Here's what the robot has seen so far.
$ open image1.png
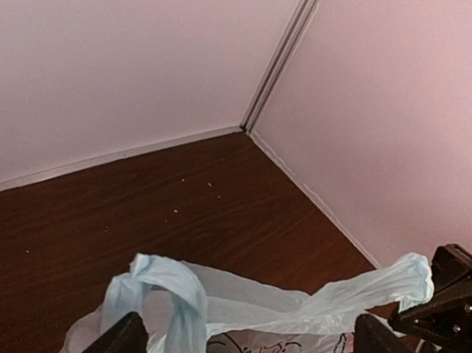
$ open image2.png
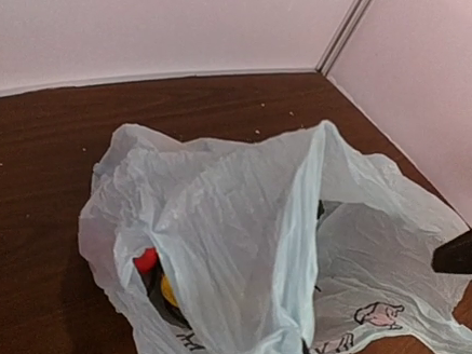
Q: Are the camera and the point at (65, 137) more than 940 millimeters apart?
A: no
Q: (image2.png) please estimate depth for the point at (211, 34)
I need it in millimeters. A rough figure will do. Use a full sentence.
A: The estimated depth of the point at (211, 34) from the camera is 627 millimeters.
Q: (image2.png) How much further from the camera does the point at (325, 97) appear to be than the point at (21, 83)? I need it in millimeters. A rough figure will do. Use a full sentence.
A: Seen from the camera, the point at (325, 97) lies further off than the point at (21, 83) by about 291 millimeters.
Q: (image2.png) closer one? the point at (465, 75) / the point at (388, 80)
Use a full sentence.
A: In the comparison between the point at (465, 75) and the point at (388, 80), the closer to the camera is the point at (465, 75).
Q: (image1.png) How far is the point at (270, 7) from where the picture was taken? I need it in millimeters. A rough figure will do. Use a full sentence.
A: The range from the camera to the point at (270, 7) is 622 millimeters.
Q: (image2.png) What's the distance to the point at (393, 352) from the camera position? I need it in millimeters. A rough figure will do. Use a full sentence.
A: The distance from the camera to the point at (393, 352) comes out to 383 millimeters.
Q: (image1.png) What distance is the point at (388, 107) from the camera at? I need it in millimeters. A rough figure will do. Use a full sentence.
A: In camera coordinates, the point at (388, 107) has a depth of 612 millimeters.
